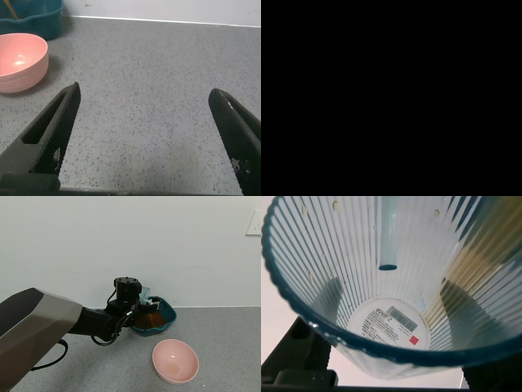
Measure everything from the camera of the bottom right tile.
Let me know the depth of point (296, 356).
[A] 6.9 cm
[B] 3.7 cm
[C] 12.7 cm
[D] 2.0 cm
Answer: [A]
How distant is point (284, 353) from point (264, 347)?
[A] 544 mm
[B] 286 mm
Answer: [B]
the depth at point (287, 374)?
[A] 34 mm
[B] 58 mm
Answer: [B]
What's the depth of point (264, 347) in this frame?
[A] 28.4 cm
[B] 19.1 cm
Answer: [A]
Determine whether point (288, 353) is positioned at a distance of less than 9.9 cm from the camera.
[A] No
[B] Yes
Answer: [B]
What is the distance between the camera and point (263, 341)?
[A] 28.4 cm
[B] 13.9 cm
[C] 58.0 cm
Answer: [A]
